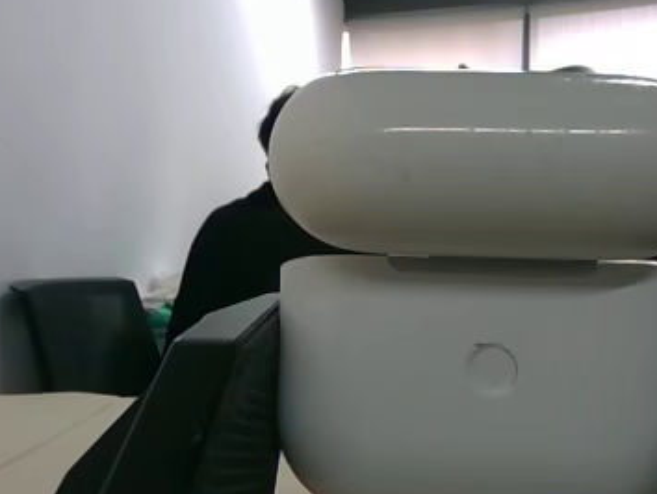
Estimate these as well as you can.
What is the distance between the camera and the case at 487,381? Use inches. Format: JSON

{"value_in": 3.2}

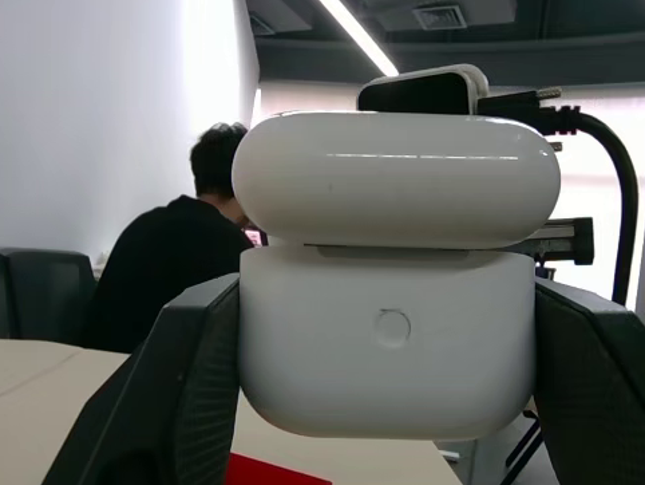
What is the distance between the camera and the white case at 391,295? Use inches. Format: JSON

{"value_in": 3.3}

